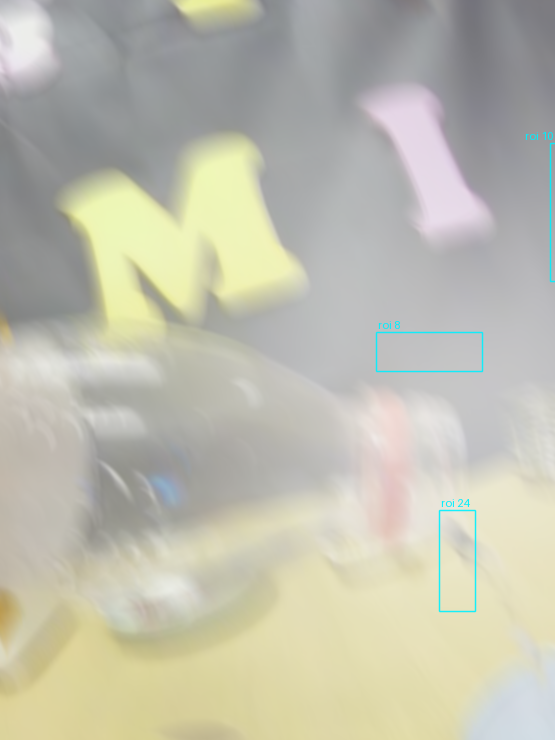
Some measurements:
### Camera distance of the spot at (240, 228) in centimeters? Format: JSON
{"result_cm": 84.9}

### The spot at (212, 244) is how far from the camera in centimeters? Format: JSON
{"result_cm": 83.8}

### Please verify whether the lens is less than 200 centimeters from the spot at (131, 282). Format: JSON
{"result": true}

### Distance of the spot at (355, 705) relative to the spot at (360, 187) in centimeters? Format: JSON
{"result_cm": 78.1}

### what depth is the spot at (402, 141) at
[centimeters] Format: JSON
{"result_cm": 90.3}

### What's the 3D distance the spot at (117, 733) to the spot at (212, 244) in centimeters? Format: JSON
{"result_cm": 67.8}

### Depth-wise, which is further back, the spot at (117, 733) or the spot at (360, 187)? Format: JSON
{"result": "spot at (360, 187)"}

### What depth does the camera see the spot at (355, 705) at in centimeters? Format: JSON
{"result_cm": 30.6}

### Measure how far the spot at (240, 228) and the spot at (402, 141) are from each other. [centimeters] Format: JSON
{"result_cm": 36.3}

